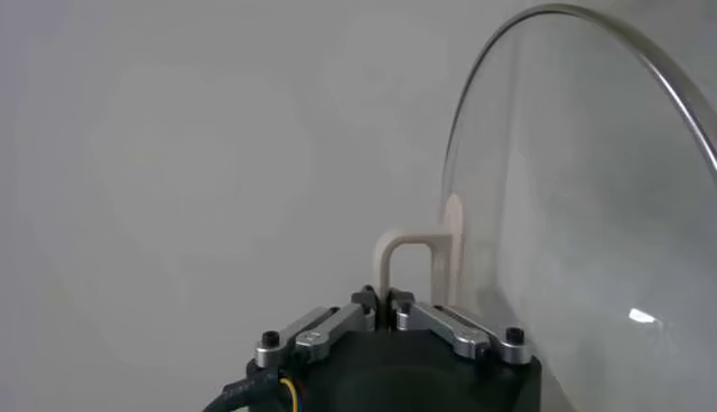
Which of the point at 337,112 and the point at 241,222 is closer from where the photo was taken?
the point at 337,112

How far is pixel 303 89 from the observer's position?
18.23 inches

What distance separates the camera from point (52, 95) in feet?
1.591

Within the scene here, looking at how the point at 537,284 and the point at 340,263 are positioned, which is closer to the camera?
the point at 537,284

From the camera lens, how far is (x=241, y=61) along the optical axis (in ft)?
1.496

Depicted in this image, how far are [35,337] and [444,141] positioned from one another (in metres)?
0.700

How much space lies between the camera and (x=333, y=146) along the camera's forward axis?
481 mm

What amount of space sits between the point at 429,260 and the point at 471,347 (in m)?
0.369

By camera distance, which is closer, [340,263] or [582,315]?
[582,315]

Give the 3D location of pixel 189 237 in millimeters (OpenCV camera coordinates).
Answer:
(-245, 40, 522)

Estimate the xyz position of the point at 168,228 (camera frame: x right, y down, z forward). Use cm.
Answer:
(-27.5, 2.8, 52.0)

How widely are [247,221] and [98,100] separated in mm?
250

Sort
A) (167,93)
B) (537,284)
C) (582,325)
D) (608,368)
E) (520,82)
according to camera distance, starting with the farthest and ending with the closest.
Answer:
1. (167,93)
2. (520,82)
3. (537,284)
4. (582,325)
5. (608,368)

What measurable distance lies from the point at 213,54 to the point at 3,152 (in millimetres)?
341

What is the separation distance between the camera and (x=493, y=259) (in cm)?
51.0

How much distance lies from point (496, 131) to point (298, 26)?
282mm

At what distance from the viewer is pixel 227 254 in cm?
52.6

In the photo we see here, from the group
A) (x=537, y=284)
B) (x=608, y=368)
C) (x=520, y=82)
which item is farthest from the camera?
(x=520, y=82)

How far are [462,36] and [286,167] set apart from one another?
27.4 centimetres

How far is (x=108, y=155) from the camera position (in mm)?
499

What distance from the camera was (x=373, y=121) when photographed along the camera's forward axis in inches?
18.57

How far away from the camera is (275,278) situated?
534 millimetres

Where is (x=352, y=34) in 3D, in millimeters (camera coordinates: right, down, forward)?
(-12, -212, 444)
